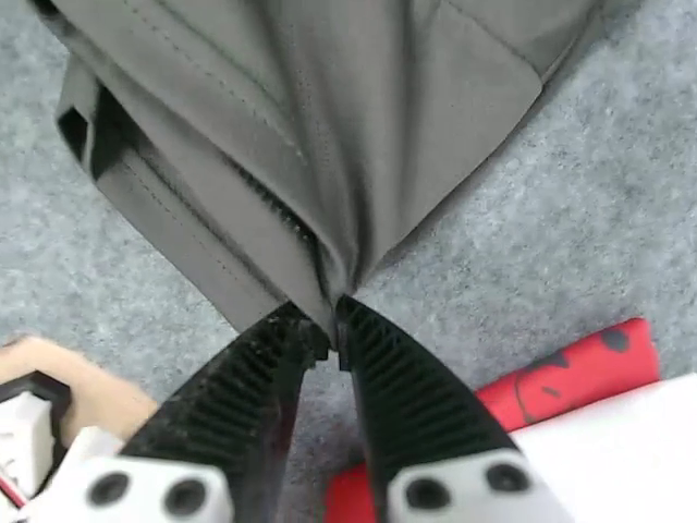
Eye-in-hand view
- How far off is the spot at (436, 250) from whoever took this picture, in centimetres?
- 17.8 centimeters
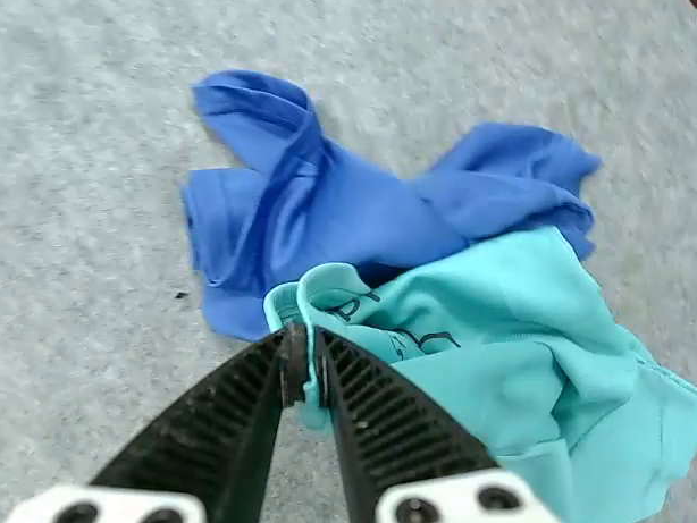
- How far off is the spot at (404, 427) from whoever took this picture, in centimetres?
- 9.5 centimeters
